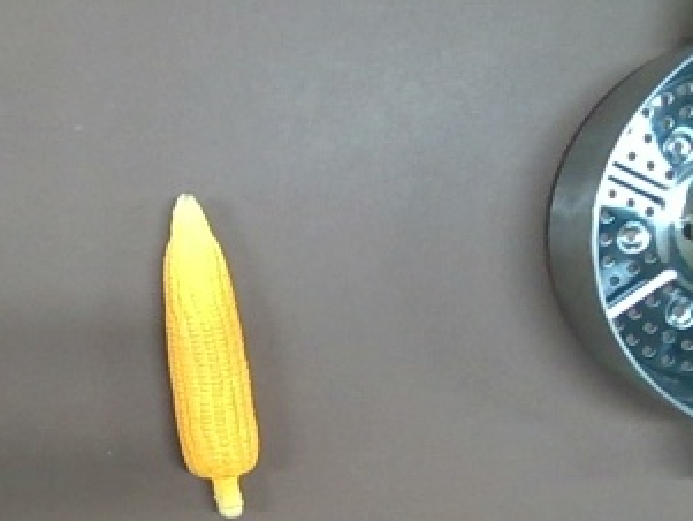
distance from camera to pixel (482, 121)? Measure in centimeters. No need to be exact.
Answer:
59 cm
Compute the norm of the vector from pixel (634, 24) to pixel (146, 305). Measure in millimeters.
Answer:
352 mm
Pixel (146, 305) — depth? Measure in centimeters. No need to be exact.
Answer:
58 cm
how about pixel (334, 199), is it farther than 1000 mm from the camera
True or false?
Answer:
False
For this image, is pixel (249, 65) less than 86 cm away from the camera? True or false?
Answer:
True
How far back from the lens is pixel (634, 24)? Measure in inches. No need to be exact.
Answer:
23 in
